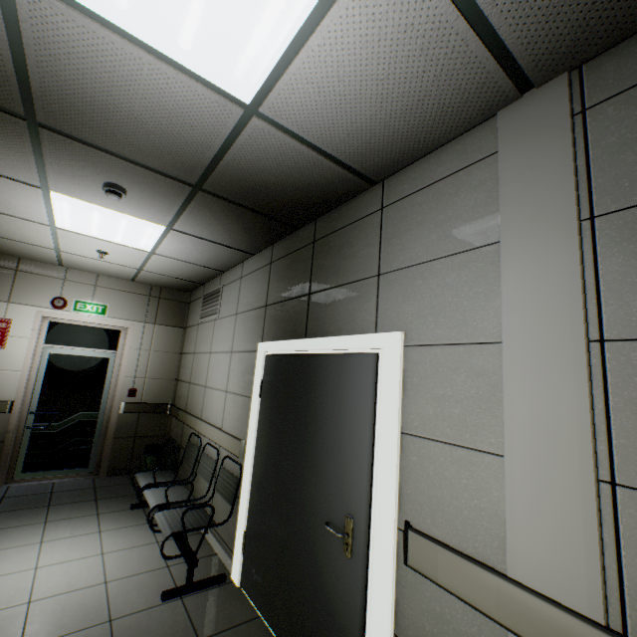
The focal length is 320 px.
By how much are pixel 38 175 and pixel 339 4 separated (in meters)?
2.69

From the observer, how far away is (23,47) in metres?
1.50

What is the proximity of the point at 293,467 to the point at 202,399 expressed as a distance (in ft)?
8.40

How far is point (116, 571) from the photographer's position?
290 centimetres

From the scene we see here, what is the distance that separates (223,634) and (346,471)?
1616 mm

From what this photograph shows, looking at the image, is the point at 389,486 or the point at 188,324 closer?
the point at 389,486

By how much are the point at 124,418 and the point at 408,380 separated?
5478 mm

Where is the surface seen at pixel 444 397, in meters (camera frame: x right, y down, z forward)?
(0.64, 0.40, 1.62)

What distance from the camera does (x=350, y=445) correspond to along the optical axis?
203cm

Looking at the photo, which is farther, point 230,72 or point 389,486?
point 389,486

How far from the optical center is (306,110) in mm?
1715

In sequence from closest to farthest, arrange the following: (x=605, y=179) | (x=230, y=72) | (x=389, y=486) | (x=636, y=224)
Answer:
(x=636, y=224)
(x=605, y=179)
(x=230, y=72)
(x=389, y=486)

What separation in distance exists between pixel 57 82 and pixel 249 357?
2.60 metres

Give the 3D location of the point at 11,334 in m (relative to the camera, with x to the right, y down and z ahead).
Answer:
(-4.56, 0.24, 4.73)

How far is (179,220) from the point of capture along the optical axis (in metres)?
3.14

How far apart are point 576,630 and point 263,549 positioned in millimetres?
2213

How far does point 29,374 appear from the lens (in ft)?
15.8

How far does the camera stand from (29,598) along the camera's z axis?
8.20ft

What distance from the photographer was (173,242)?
12.2 ft

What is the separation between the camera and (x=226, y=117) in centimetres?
181

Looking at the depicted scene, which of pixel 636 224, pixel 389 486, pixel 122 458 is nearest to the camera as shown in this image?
pixel 636 224

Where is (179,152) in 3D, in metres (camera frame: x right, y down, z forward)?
(-0.93, -1.11, 2.14)

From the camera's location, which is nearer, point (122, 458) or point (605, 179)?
point (605, 179)
